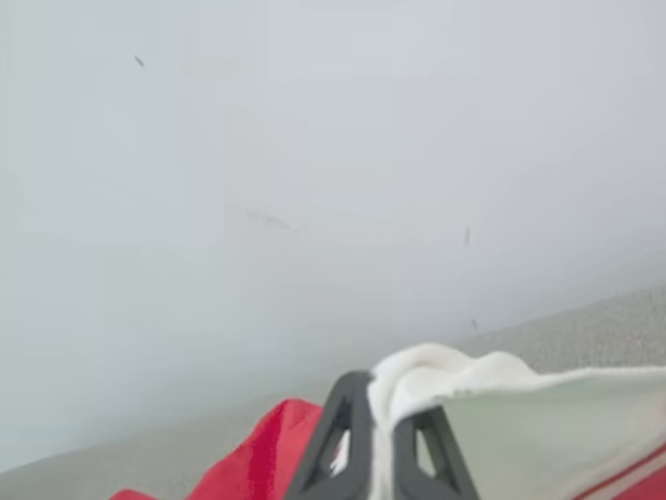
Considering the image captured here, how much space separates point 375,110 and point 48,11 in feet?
0.851

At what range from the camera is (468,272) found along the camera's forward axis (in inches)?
22.42

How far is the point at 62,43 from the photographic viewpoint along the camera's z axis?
0.525 metres

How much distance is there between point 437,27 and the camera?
0.476m

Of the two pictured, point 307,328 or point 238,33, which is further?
point 307,328

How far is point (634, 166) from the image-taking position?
0.490m

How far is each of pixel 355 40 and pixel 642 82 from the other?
0.689 ft

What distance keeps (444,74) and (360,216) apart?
0.439 feet

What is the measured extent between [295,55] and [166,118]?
0.373ft

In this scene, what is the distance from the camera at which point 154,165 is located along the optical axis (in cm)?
54.7

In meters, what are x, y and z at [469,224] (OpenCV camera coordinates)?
(0.114, -0.021, 0.547)

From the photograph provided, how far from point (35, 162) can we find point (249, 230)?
18.3 cm

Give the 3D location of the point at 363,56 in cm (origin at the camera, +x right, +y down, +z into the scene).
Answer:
(2.3, -14.4, 49.9)

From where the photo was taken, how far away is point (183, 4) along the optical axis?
513mm

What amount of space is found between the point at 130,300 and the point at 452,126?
334 millimetres

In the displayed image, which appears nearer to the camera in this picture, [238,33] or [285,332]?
[238,33]

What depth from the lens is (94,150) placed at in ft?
1.806

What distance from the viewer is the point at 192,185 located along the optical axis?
0.551 m

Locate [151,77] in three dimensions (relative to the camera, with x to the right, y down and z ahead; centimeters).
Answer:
(-13.8, -13.1, 52.3)

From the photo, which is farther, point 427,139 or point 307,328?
point 307,328

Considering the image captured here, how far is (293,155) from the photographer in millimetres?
537
